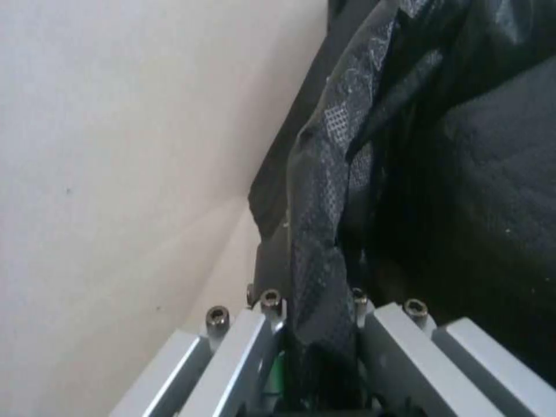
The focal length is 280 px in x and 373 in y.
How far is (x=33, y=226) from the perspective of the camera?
0.315m

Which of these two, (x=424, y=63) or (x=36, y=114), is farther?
(x=36, y=114)

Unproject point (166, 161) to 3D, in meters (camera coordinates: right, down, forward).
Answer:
(-0.133, -0.045, 0.339)

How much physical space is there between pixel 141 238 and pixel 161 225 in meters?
0.029

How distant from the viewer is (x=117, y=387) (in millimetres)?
429

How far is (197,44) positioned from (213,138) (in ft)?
0.268

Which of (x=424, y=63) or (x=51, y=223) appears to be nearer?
(x=424, y=63)

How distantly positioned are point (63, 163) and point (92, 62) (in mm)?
89

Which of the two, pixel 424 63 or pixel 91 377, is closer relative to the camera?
pixel 424 63

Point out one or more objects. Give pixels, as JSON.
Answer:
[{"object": "bag film", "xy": [315, 243]}]

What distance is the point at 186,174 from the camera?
35.4cm

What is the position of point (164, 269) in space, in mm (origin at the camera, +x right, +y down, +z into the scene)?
(-155, 60, 389)

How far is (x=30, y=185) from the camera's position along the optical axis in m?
0.300

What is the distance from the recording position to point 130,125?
0.313m

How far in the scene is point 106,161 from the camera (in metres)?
0.318

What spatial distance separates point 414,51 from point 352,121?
63mm

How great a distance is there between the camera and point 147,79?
0.995ft

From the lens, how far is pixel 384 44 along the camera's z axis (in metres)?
0.139
